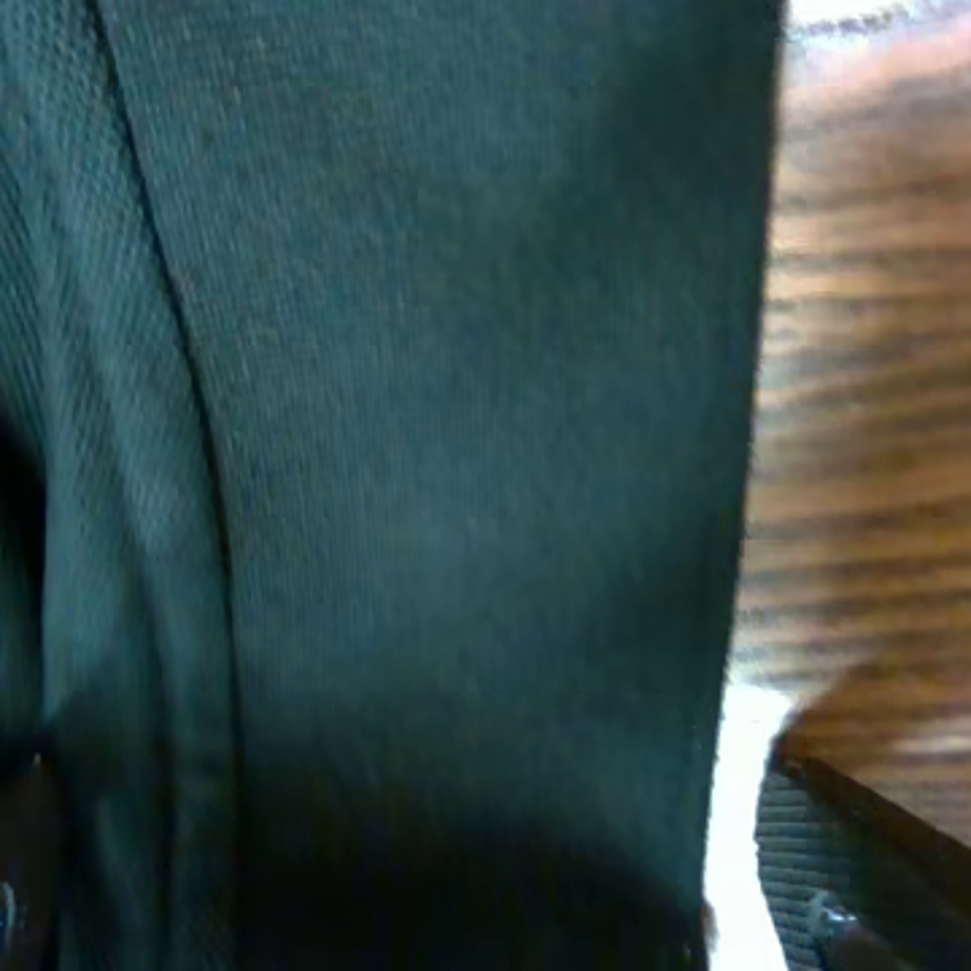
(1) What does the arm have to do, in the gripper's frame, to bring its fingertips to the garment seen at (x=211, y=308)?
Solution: The move is 1.9cm to the left, 5.2cm up and 1.0cm forward.
